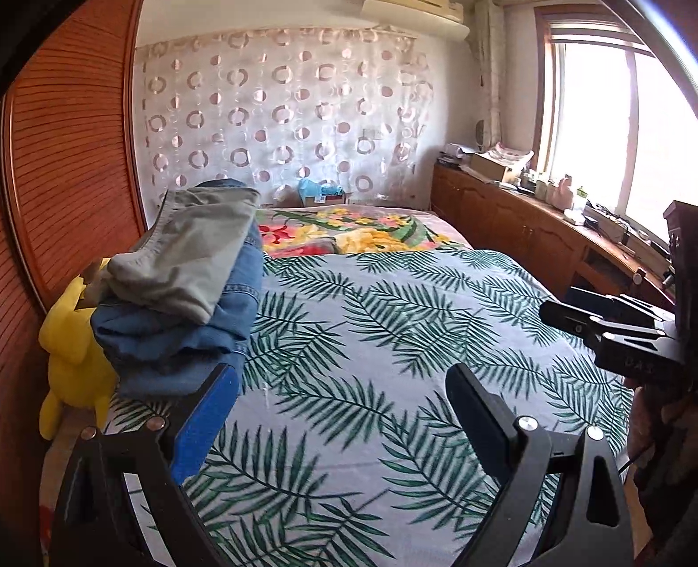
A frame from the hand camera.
Q1. Give me the depth of the surface at (x=268, y=174). Answer in m. Just the number.
A1. 1.88

Q2. Tell me the distance from the viewpoint to the surface at (x=141, y=139). Answer in m. Just the number.
A2. 1.40

Q3. I want to know how far the surface at (x=441, y=470) is from the surface at (x=325, y=428). Answer in m. Just the number.
A3. 0.11

Q4. From where this photo was taken, how far away is the surface at (x=325, y=428)? Answer in m. Just the number.
A4. 0.21

Q5. For the log: distance between the surface at (x=557, y=165) and the surface at (x=340, y=207)? Answer in m. Just the number.
A5. 1.61

